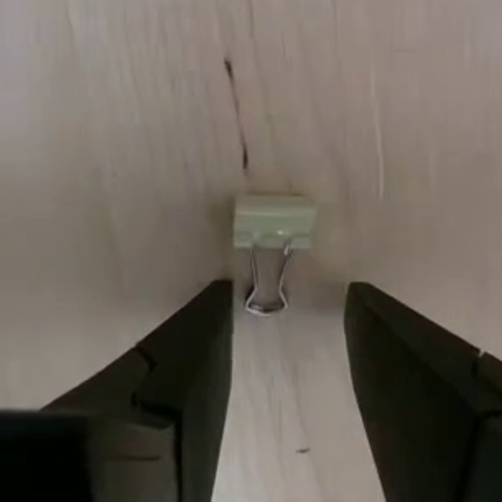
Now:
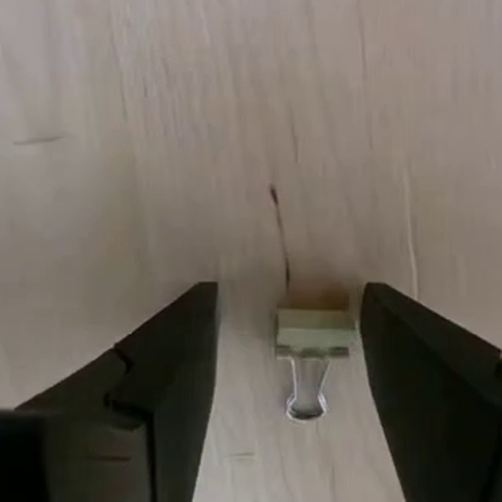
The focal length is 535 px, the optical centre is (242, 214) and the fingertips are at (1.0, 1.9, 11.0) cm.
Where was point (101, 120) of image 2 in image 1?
out of view
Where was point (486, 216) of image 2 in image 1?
[459, 97]
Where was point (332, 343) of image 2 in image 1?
[293, 230]
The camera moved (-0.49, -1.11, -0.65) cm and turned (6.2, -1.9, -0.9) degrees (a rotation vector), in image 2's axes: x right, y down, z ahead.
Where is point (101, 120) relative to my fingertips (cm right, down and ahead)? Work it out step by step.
Same point in image 1: out of view, so can't triangulate
Depth ≈ 10.1 cm
Right of the camera = (x − centre x) × depth ÷ focal length = (101 − 242) × 10.1 ÷ 535 = -2.7 cm
Down from the camera = (y − centre y) × depth ÷ focal length = (120 − 214) × 10.1 ÷ 535 = -1.8 cm
Offset = (right, down, depth) − fingertips = (-2.7, -1.8, 10.1) − (1.0, 1.9, 11.0) = (-3.7, -3.7, -0.9) cm
Would closing now pinch that exact spot? no
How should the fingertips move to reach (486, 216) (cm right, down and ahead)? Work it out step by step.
Same point in image 1: (459, 97)
Lens distortion: small
With the camera's turn undone = (459, 97) rotated by (-6.2, 1.9, 0.9) degrees = (477, 159)
Shift in y = 159 − 216 = -57 px
Pixels from centre = 159 − 214 = -55 px
Depth = (focal length × move down − pixels from centre × move ahead) ÷ shift = (535 × (-1.11) − (-55) × (-0.65)) ÷ (-57) = (-593.85 − 35.75) ÷ (-57) = -629.6 ÷ (-57) = 11.0 cm
Right of the camera = (x − centre x) × depth ÷ focal length = (486 − 242) × 11.0 ÷ 535 = 5.0 cm
Down from the camera = (y − centre y) × depth ÷ focal length = (216 − 214) × 11.0 ÷ 535 = 0.0 cm
Offset = (right, down, depth) − fingertips = (5.0, 0.0, 11.0) − (1.0, 1.9, 11.0) = (4.0, -1.9, 0.0) cm
Would closing now pinch that exact spot? maybe
